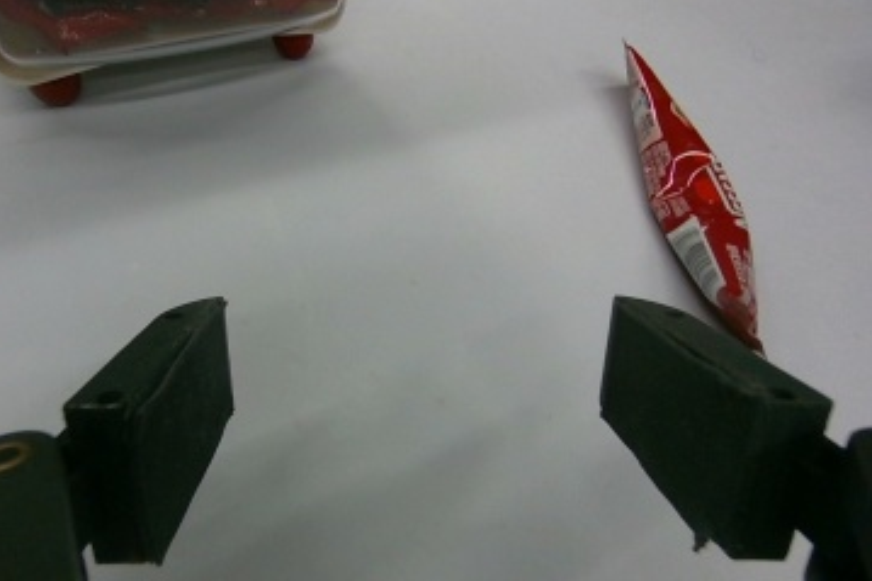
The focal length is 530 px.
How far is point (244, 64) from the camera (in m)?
0.217
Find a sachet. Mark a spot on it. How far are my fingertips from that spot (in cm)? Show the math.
Where the fingertips would meet: pixel (424, 319), depth: about 11.2 cm
Sachet: pixel (695, 200), depth: about 17.2 cm
Forward = object depth - fingertip depth = 17.2 - 11.2 = 6.0 cm
Right of the fingertips: about 9.5 cm
Down from the fingertips: about -3.6 cm
Straight-line distance = sqrt(forward^2 + right^2 + down^2) = sqrt(6.0^2 + 9.5^2 + (-3.6)^2) = 11.8 cm
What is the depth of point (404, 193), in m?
0.178
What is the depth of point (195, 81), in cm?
20.5
